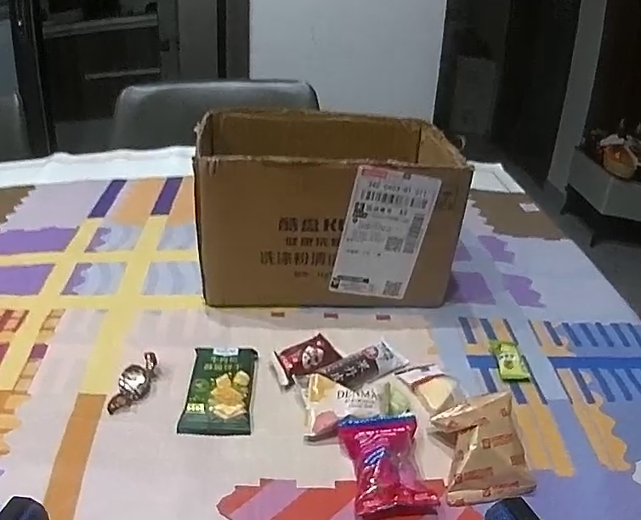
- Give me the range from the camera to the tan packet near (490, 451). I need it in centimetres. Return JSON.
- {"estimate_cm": 32.7}
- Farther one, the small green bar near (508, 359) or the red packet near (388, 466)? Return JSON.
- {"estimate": "small green bar"}
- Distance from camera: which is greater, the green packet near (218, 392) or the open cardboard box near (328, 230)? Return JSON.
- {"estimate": "open cardboard box"}
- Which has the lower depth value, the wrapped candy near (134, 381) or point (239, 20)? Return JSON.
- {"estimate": "wrapped candy near (134, 381)"}
